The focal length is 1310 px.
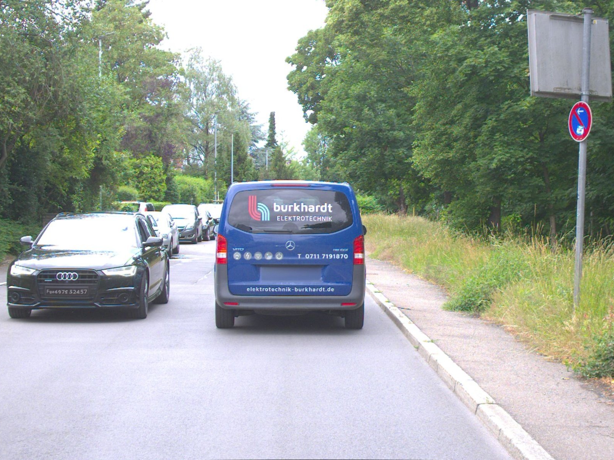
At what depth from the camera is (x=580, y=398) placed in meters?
10.3

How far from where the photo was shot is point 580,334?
499 inches

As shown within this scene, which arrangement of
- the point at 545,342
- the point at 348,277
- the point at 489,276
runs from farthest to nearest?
the point at 489,276, the point at 348,277, the point at 545,342

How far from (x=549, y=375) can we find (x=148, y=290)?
7.29 metres

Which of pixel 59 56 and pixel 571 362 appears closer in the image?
pixel 571 362

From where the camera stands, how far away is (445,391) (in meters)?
11.2

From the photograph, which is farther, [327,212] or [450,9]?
[450,9]

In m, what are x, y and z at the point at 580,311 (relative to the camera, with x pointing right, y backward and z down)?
(2.76, -13.26, 0.82)

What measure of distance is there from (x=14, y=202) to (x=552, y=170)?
15.2m

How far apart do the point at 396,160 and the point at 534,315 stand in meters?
39.7

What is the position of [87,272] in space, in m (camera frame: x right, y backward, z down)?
(-2.89, -17.33, 0.56)

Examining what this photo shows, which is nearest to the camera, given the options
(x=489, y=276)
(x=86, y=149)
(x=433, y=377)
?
(x=433, y=377)

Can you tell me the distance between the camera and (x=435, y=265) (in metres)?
28.3

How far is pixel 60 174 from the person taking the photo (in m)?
38.9

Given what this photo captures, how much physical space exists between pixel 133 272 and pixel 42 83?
63.3ft

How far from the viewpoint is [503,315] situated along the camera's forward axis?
54.4 ft

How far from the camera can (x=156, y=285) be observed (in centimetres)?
1820

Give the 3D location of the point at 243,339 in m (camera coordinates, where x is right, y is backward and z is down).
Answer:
(-0.75, -15.50, 1.28)

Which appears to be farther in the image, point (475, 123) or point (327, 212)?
point (475, 123)

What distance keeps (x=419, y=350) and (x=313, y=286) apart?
5.10 feet

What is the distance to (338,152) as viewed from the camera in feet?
183

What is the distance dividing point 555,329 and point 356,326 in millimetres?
2353

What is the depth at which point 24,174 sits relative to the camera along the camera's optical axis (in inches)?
1487
